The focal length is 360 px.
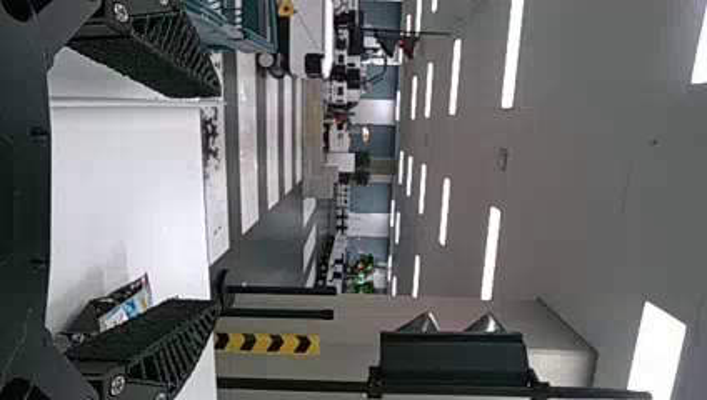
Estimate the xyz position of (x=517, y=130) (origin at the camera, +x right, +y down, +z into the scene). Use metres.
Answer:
(1.731, -0.712, 3.802)

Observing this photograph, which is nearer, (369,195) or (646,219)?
(646,219)

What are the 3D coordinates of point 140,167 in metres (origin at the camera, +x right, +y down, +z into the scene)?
(-0.281, -0.041, 0.476)

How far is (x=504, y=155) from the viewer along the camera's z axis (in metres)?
4.142

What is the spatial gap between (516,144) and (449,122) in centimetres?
296.5

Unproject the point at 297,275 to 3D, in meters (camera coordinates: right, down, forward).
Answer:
(-1.001, 1.391, 6.474)

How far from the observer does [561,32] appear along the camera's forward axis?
303.2cm

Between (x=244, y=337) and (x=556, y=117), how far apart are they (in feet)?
9.946

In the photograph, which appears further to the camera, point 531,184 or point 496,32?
point 496,32

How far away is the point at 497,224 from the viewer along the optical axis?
424.2cm

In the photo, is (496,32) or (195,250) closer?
(195,250)

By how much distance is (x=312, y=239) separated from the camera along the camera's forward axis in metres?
8.430

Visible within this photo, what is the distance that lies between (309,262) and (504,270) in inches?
196.60

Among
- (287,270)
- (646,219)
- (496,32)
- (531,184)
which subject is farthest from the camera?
(287,270)

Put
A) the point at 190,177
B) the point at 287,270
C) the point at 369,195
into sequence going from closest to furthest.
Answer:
the point at 190,177
the point at 287,270
the point at 369,195

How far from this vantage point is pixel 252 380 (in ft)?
5.524

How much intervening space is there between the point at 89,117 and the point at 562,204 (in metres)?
3.218

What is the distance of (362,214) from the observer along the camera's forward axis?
12.359 m

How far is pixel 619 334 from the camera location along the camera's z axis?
7.335 feet

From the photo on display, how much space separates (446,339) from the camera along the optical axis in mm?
1773

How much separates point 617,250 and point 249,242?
294.3 cm

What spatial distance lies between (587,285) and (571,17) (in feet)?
6.954

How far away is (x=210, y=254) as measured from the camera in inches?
101.13
